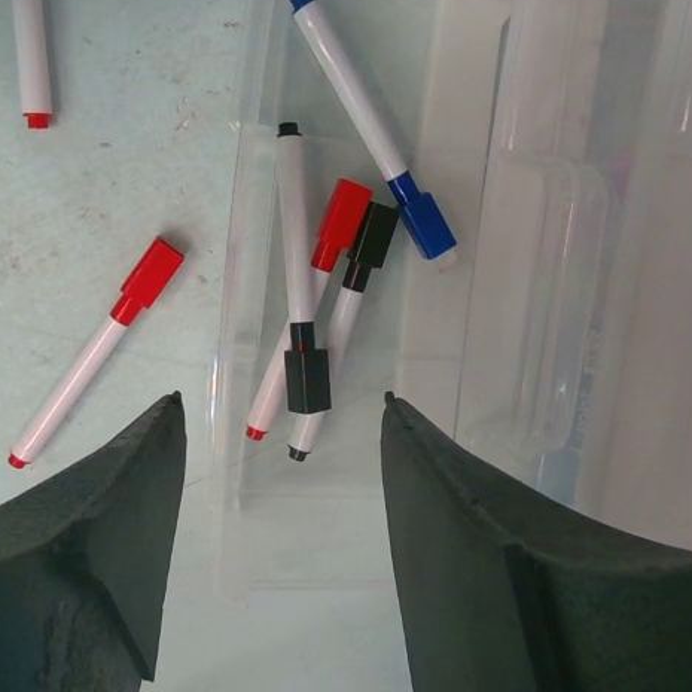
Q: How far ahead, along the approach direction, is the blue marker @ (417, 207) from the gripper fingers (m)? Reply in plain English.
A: Moving straight along its axis, the tool tip reaches the level of the blue marker @ (417, 207) after 0.103m.
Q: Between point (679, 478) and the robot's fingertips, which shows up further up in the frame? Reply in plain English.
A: The robot's fingertips are further up in the frame.
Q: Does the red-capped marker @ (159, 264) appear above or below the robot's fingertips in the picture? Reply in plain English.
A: The red-capped marker @ (159, 264) appears above the robot's fingertips in the picture.
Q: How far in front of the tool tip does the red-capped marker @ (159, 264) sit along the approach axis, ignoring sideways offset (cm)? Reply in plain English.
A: The red-capped marker @ (159, 264) lies ahead of the gripper tips, along the gripper axis, by 8.8cm.
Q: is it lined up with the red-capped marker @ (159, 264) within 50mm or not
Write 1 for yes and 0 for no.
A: 0
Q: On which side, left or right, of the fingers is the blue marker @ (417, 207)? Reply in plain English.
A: Relative to the gripper, the blue marker @ (417, 207) is on the right.
